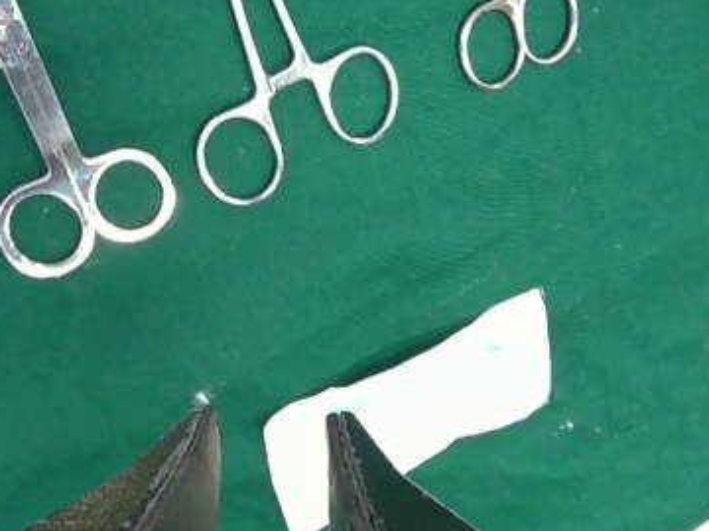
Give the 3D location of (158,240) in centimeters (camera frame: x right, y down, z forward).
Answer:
(-6.1, -0.7, 23.8)

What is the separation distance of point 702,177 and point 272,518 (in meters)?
0.228

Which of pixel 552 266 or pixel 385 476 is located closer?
pixel 385 476

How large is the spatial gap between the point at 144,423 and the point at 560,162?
18.1 centimetres

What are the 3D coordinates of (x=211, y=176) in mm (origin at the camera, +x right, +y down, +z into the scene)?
(-44, -27, 241)

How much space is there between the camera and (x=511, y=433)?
33.9 cm

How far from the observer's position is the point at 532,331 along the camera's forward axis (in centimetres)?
32.3

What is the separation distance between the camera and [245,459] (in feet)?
0.908

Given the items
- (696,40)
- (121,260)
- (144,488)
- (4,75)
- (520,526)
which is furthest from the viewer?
(520,526)

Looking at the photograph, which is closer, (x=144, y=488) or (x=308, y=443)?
(x=144, y=488)

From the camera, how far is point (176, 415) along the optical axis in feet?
0.848

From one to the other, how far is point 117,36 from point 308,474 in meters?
0.168

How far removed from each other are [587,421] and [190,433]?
0.277 metres

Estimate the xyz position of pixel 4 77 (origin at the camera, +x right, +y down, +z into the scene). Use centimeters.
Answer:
(-9.4, -5.0, 20.6)

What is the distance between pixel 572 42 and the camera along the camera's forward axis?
0.289 metres

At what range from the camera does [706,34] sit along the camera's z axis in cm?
31.6

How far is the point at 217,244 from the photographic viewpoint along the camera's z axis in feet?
0.814

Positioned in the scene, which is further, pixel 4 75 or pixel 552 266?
pixel 552 266

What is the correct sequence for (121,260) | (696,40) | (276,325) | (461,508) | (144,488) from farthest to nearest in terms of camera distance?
(461,508) > (696,40) > (276,325) > (121,260) > (144,488)

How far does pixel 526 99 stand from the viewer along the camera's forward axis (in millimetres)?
287

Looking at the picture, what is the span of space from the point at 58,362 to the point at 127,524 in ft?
0.535

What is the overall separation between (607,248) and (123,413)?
20.5 centimetres

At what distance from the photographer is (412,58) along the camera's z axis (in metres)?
0.261
